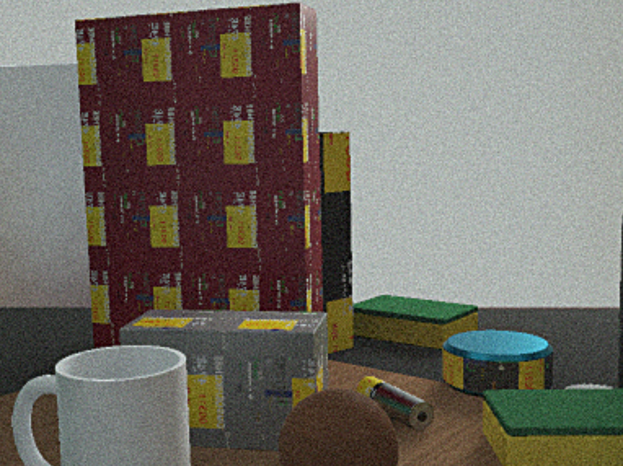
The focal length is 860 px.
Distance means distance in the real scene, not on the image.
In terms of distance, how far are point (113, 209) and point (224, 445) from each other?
26.2 centimetres

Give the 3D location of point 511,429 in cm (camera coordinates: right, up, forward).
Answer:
(11.8, -11.7, 51.8)

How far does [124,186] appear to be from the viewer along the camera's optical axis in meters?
0.732

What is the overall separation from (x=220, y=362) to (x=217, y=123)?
0.228 metres

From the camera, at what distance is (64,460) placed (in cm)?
43.0

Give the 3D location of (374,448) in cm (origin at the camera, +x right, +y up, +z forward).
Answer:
(3.3, -11.3, 44.9)

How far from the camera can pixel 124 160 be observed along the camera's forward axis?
0.729 m

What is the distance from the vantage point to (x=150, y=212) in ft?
2.392

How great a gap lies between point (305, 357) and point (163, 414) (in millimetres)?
144

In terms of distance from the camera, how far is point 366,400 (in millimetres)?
469

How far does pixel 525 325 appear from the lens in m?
0.905

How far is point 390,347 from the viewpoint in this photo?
2.699 feet

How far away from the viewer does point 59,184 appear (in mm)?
1835

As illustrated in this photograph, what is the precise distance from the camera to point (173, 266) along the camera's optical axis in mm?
730

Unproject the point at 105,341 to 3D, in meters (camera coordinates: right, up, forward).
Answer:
(-0.185, -0.097, 0.757)
